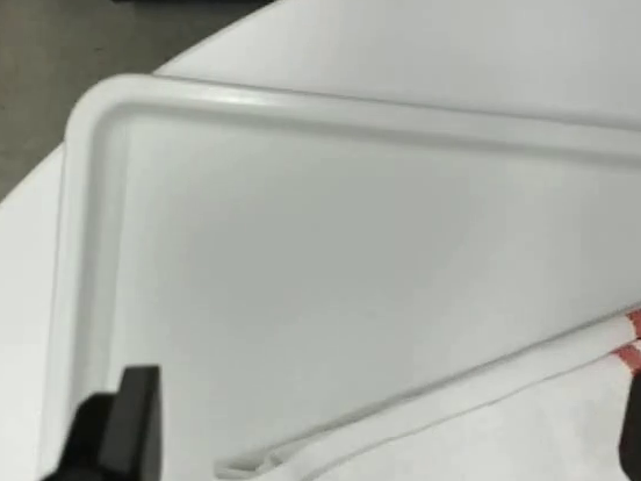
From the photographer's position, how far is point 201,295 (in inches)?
16.51

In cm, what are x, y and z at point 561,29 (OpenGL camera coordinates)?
(11.3, 9.9, -42.7)

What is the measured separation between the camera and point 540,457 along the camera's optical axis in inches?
16.89

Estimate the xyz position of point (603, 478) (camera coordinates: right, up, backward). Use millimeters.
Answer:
(139, -118, -432)

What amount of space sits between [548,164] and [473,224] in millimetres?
45

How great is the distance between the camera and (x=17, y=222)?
16.33 inches

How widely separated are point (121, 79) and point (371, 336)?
17.2 cm

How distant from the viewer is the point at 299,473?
42.0 cm

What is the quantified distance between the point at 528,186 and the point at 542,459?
135 mm

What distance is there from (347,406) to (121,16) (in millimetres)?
896

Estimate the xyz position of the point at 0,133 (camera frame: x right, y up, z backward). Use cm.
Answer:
(-45.3, 15.3, -118.0)

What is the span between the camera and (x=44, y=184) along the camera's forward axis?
41.4 cm

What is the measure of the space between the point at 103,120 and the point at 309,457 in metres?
0.191

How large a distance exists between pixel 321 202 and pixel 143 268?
0.094 m

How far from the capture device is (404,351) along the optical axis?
42.7cm

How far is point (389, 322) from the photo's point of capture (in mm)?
426

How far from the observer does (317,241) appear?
16.58 inches

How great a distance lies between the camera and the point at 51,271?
1.368 feet
